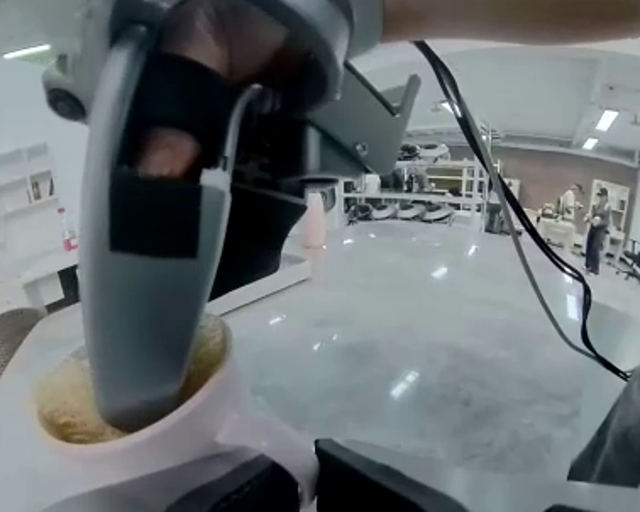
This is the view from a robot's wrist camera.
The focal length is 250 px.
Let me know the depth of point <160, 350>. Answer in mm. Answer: 66 mm
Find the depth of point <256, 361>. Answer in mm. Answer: 207 mm
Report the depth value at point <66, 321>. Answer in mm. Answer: 298 mm
